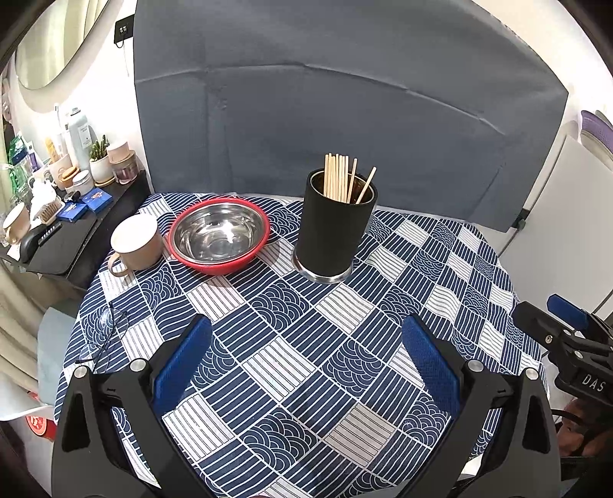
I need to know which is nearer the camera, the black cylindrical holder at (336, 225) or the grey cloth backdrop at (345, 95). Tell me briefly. The black cylindrical holder, I think.
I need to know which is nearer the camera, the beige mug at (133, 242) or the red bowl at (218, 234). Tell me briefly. The beige mug, I think.
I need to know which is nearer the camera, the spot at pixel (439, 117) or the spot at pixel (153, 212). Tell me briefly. The spot at pixel (439, 117), I think.
